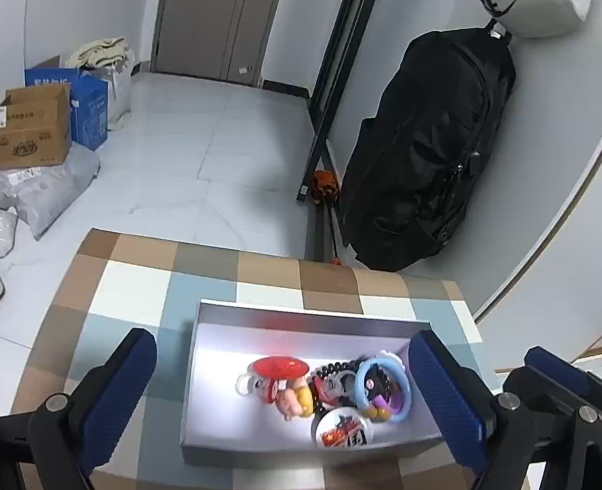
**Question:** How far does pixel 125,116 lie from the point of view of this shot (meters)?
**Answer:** 1.345 m.

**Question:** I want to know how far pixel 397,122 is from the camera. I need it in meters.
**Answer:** 0.502 m.

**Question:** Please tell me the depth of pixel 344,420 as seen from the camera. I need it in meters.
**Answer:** 0.210 m.

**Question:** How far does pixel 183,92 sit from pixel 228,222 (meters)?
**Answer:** 1.301 m.

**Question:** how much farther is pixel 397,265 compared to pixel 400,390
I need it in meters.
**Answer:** 0.342 m.

